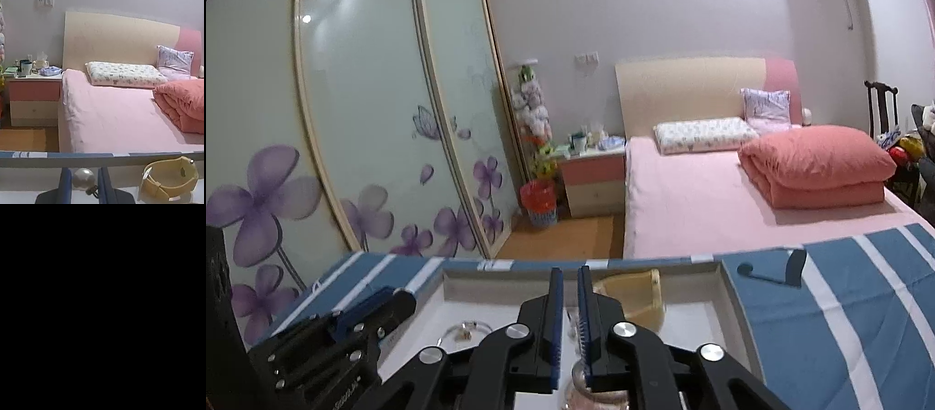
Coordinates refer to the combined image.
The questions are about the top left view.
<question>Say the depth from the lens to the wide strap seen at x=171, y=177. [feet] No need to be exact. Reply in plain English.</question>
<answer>Estimated at 1 foot.</answer>
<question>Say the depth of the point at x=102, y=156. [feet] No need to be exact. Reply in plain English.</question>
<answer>Estimated at 1 foot.</answer>
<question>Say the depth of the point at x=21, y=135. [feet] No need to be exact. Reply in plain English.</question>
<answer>Estimated at 6 feet.</answer>
